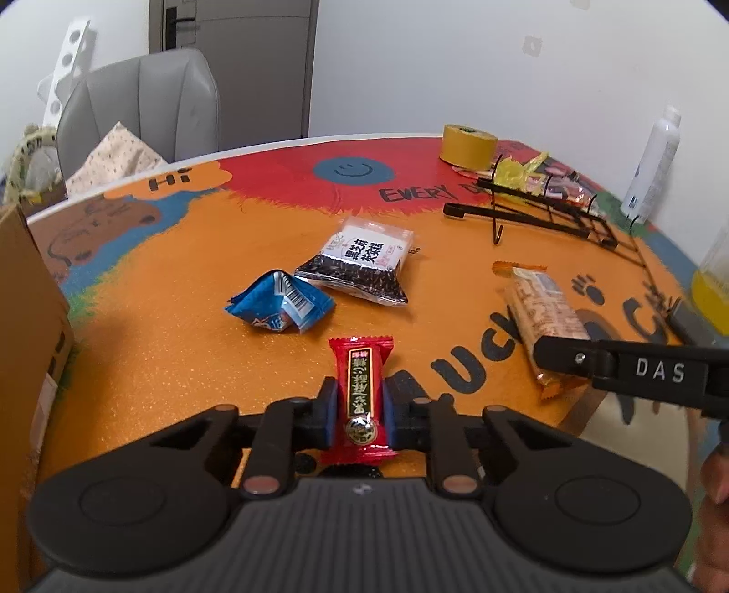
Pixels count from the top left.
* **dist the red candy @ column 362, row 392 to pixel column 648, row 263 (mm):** 466
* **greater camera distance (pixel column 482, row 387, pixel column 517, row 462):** pixel column 482, row 387
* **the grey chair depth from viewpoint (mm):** 662
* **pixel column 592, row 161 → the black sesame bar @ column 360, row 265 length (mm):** 718
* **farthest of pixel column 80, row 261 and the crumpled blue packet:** pixel column 80, row 261
